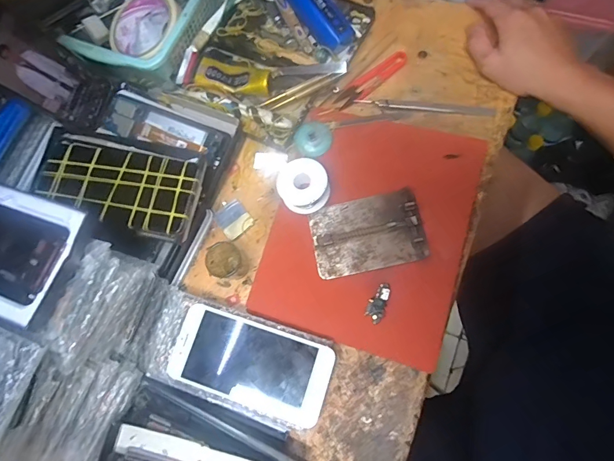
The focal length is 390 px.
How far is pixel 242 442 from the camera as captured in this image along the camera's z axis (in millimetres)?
371

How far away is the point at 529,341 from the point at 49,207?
1.586ft

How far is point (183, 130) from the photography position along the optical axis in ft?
1.47

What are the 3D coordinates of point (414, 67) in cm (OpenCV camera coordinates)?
(12.9, -19.6, 46.7)

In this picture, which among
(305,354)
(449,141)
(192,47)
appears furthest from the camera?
(192,47)

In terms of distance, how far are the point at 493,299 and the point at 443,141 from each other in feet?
0.61

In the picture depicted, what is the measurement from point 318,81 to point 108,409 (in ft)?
1.34

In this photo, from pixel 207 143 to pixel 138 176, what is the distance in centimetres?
9.0

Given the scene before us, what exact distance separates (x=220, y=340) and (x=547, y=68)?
435 mm

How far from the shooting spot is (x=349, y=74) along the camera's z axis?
465 mm

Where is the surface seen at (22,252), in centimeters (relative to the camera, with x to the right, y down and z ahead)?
(-23.1, 1.8, 31.5)

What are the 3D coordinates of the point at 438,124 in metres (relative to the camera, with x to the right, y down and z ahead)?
(0.152, -0.123, 0.450)

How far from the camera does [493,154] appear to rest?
0.43 metres

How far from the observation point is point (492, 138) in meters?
0.43

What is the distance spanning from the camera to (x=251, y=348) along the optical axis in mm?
387

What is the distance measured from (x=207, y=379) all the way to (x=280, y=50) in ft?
1.28

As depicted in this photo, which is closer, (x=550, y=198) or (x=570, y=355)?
(x=570, y=355)

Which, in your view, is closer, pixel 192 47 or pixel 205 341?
pixel 205 341

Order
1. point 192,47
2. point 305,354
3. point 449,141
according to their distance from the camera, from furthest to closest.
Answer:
point 192,47, point 449,141, point 305,354

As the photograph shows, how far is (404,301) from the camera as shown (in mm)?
439

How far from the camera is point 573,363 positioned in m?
0.39

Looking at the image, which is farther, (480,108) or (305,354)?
(480,108)

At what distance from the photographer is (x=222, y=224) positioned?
454 millimetres
